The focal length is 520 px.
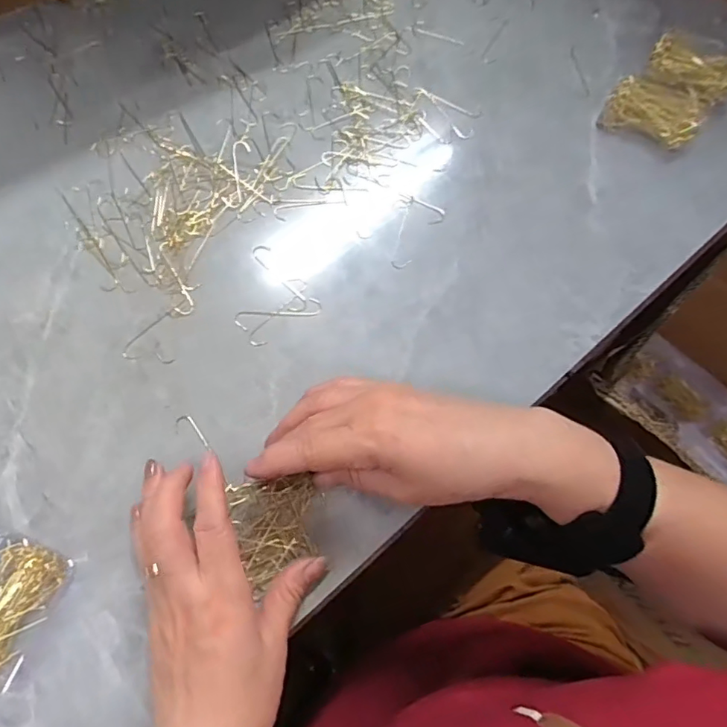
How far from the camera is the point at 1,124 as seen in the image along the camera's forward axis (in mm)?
401

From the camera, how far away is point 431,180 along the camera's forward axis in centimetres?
42.8

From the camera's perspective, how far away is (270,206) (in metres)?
0.404

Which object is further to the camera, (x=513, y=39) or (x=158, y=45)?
(x=513, y=39)

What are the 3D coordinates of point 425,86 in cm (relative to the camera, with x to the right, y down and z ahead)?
(5.2, -25.2, 47.1)

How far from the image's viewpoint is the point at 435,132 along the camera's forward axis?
1.479ft

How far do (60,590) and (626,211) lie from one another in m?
0.486

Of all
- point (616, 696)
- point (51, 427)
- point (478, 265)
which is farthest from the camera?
point (478, 265)

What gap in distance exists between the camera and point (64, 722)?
0.275m

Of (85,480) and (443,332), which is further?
(443,332)

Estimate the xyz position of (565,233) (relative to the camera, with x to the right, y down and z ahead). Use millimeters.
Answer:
(151, -102, 423)

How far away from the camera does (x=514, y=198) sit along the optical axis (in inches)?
16.90

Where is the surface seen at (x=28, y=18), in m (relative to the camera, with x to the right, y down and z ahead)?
(-0.326, -0.337, 0.448)

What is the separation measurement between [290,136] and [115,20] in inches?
8.88

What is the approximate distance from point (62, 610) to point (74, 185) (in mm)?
313

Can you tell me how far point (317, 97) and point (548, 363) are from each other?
29.6 cm

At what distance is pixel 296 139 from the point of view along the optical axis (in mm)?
428

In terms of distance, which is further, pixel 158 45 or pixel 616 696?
pixel 158 45

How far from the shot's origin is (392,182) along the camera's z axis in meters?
0.424

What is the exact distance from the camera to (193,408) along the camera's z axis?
34.1 cm

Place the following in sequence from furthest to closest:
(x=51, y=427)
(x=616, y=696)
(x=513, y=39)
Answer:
(x=513, y=39), (x=51, y=427), (x=616, y=696)

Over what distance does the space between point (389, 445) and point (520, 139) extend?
0.316m

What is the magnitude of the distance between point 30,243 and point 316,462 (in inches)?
11.25
